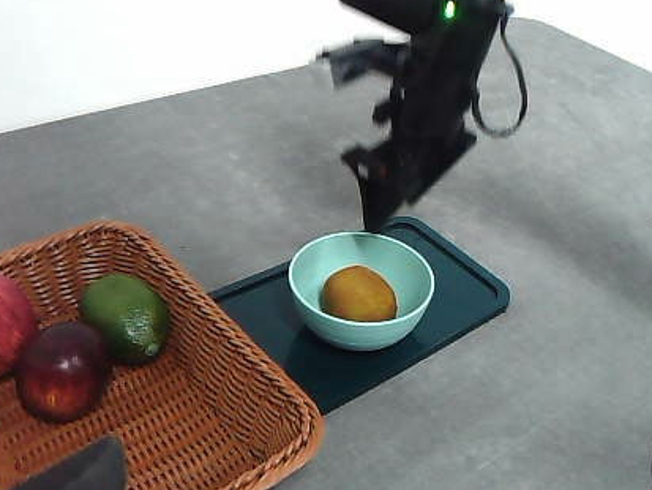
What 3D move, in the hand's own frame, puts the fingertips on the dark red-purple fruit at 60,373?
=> 220 mm left; 153 mm down; 319 mm forward
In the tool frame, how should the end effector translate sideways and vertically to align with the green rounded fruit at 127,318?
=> 194 mm left; 137 mm down
